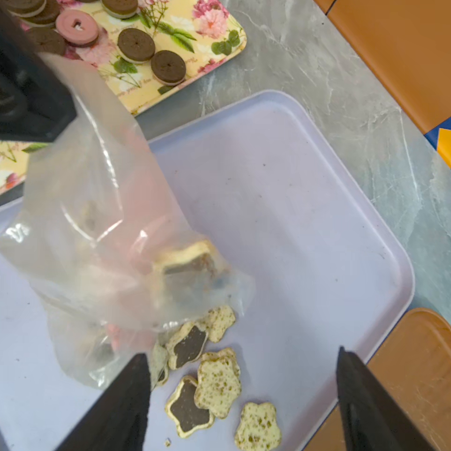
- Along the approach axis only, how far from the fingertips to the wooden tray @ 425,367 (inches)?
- Around 4.5 in forward.
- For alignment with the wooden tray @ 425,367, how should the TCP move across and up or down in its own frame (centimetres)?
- Move 15.0 cm right and 15.5 cm down.
